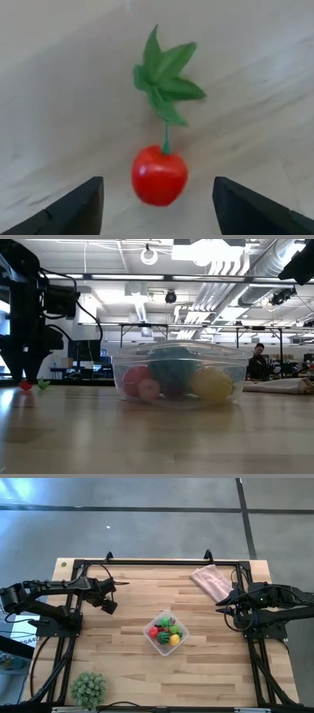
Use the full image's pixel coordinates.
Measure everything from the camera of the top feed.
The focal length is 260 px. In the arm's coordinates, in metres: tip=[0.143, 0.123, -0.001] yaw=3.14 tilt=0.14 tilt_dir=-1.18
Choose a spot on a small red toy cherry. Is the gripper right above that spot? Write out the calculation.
Small red toy cherry: pixel (159, 176)
Where the gripper would land: (164, 189)
Offset right in the picture ≈ -0.002 m
Offset up in the picture ≈ 0.006 m
Picture right, in the arm's axes = (cos(yaw), sin(yaw)) = (cos(3.14), sin(3.14)) = (-1.000, 0.002)
Picture up, in the arm's axes = (-sin(yaw), cos(yaw)) = (-0.002, -1.000)
Move = offset right · picture right + offset up · picture up = -0.002 · (-1.000, 0.002) + 0.006 · (-0.002, -1.000) = (0.002, -0.006) m
Goal = tip + move = (0.143, 0.123) + (0.002, -0.006) = (0.145, 0.117) m
Length of the move = √(0.002² + (-0.006)²) = 0.006 m
Lined up (within 0.02 m)? 0.006 < 0.02, so yes
